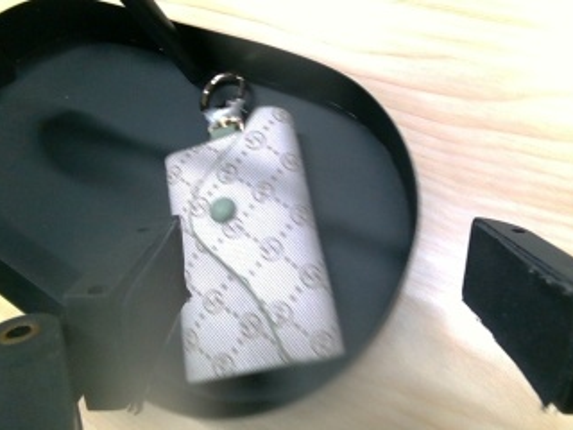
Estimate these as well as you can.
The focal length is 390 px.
Of the spot at pixel (160, 305) and the spot at pixel (231, 233), the one with the larger depth is the spot at pixel (231, 233).
The distance from the camera to the spot at pixel (487, 92) exceeds that to the spot at pixel (222, 344) by 2.9 centimetres.
Checking the spot at pixel (94, 361) against the spot at pixel (17, 223), the one with less depth is the spot at pixel (94, 361).
Taking depth into account, the spot at pixel (160, 305) and the spot at pixel (222, 344) are 7.2 centimetres apart.
Relative to the camera, the spot at pixel (303, 255) sits at a depth of 14.8 centimetres.
